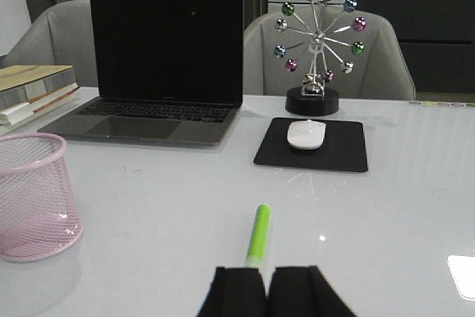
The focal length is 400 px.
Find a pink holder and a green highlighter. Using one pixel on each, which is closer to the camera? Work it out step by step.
Pink holder: pixel (33, 196), depth: about 37.0 cm
Green highlighter: pixel (259, 234), depth: about 41.8 cm
Comparison: 37.0 < 41.8
Answer: pink holder
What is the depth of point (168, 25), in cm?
77.7
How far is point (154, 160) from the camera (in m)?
0.594
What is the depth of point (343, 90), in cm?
102.9
